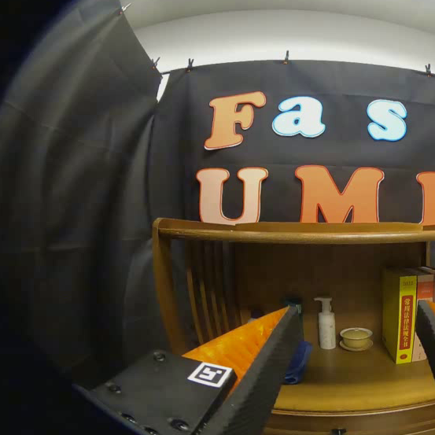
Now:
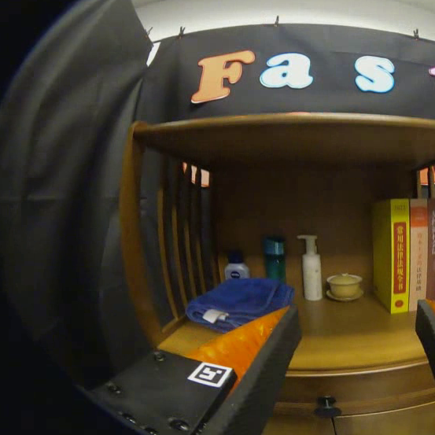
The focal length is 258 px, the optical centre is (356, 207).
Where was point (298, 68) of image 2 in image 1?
[310, 114]
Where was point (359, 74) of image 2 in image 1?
[372, 120]
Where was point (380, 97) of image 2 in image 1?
[392, 145]
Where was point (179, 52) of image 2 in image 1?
[189, 88]
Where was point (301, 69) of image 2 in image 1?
[313, 115]
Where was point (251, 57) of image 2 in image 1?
[262, 99]
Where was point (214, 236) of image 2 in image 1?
[236, 297]
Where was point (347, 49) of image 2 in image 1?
[359, 92]
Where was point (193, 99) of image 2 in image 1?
[206, 145]
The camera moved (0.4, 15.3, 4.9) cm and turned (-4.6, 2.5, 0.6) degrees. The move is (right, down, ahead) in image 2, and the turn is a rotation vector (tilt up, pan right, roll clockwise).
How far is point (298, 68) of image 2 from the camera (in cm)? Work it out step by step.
Same point in image 1: (310, 114)
Lens distortion: too large to triangulate
Depth: about 97.3 cm
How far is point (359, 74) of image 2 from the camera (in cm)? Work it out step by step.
Same point in image 1: (372, 120)
Lens distortion: too large to triangulate
Depth: about 104.2 cm
